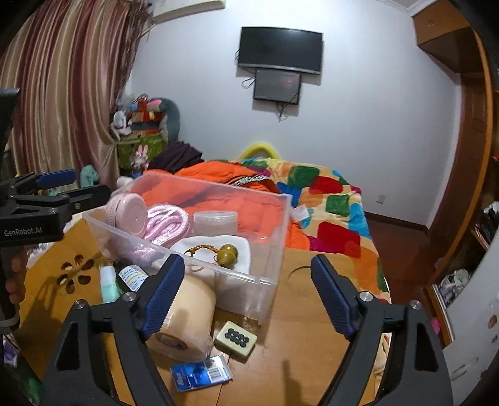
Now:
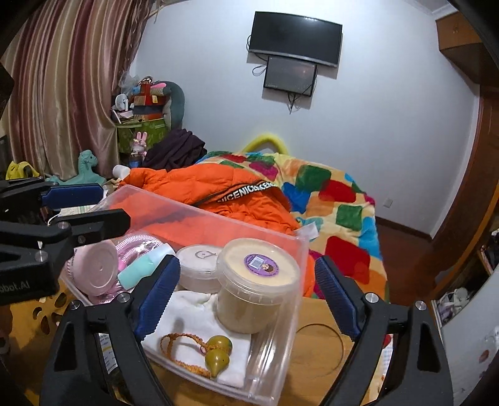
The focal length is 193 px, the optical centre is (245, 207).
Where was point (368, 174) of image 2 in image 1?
[358, 173]
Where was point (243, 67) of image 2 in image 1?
[233, 81]
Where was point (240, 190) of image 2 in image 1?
[240, 181]
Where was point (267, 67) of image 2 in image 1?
[255, 79]
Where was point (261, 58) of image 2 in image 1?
[249, 71]
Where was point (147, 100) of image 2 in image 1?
[144, 116]
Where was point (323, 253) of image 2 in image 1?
[315, 237]
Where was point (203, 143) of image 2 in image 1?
[200, 153]
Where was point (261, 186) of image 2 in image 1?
[257, 178]
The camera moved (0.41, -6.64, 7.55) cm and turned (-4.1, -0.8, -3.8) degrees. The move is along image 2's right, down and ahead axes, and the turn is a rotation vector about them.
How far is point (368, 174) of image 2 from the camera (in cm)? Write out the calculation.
In image 1: (358, 173)
Lens distortion: too large to triangulate
Depth by eye ~ 150.5 cm
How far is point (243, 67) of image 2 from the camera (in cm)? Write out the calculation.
In image 1: (233, 81)
Lens distortion: too large to triangulate
Depth by eye ~ 134.5 cm
